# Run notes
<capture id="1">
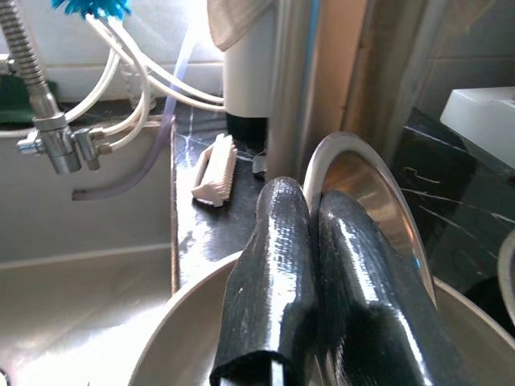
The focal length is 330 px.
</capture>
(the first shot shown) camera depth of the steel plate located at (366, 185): 15.1 centimeters
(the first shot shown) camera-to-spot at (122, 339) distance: 42.3 centimeters
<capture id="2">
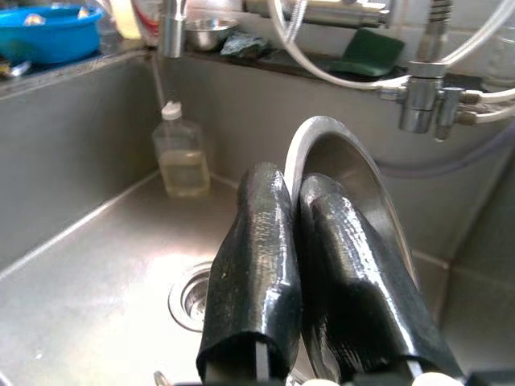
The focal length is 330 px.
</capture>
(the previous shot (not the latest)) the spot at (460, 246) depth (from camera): 25.7 centimeters
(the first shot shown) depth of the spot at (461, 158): 36.9 centimeters
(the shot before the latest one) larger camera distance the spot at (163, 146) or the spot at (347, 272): The spot at (163, 146)
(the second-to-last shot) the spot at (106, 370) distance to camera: 39.1 centimeters
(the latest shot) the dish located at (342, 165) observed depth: 17.2 centimeters
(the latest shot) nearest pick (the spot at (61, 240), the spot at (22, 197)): The spot at (22, 197)
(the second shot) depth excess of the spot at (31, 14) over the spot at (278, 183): 41.8 centimeters
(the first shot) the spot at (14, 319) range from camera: 43.9 centimeters
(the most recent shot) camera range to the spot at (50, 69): 42.0 centimeters
